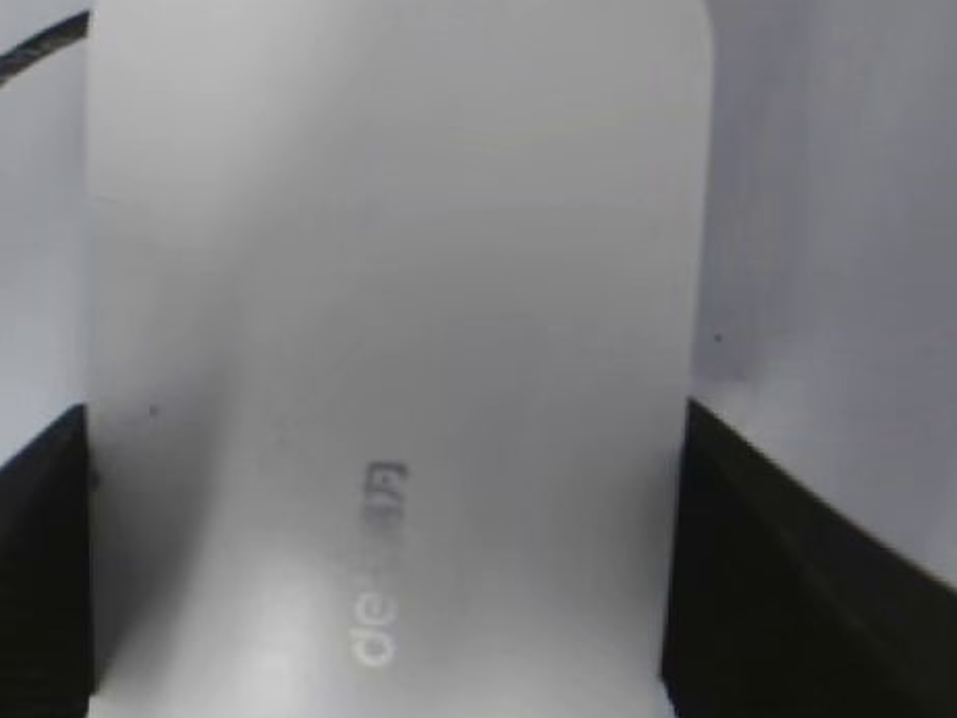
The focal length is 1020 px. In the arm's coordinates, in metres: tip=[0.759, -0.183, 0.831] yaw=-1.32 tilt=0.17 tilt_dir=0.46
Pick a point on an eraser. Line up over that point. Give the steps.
Eraser: pixel (393, 254)
Spot straight below the gripper: (377, 468)
Gap right in the picture: about 0.002 m
Gap up in the picture: about 0.029 m
Picture right, in the arm's axes = (cos(yaw), sin(yaw)) = (cos(-1.32), sin(-1.32)) = (0.248, -0.969)
Picture up, in the arm's axes = (-sin(yaw), cos(yaw)) = (0.969, 0.248)
Move = gap right * picture right + gap up * picture up = 0.002 * (0.248, -0.969) + 0.029 * (0.969, 0.248) = (0.029, 0.005) m
New position = tip + move = (0.759, -0.183) + (0.029, 0.005) = (0.788, -0.178) m
Length of the move = sqrt(0.029^2 + 0.005^2) = 0.029 m
Lined up before moving (within 0.02 m)? 0.029 >= 0.02, so no
